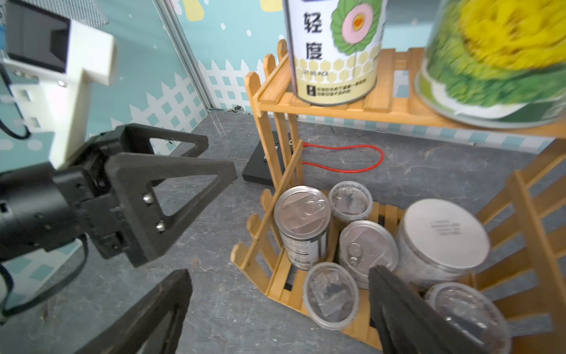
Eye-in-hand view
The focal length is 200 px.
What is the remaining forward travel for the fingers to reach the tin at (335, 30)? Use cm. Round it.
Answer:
About 9 centimetres.
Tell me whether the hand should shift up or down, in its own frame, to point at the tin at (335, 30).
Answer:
Up.
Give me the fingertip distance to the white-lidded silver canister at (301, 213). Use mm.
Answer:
About 182 millimetres.
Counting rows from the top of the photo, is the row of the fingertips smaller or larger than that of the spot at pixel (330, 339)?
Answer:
Smaller.
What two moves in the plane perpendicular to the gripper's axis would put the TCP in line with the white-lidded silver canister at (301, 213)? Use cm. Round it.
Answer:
Right by 3 centimetres, down by 8 centimetres.
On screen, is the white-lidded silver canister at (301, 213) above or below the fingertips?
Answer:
Above.
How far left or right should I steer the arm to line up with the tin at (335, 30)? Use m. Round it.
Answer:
Right by 0.03 metres.
